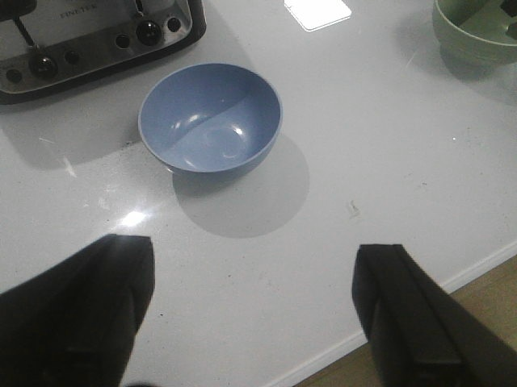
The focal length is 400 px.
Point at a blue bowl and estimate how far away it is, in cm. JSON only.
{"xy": [211, 117], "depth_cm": 43.3}
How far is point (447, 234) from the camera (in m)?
0.36
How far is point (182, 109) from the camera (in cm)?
41.7
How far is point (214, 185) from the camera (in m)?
0.40
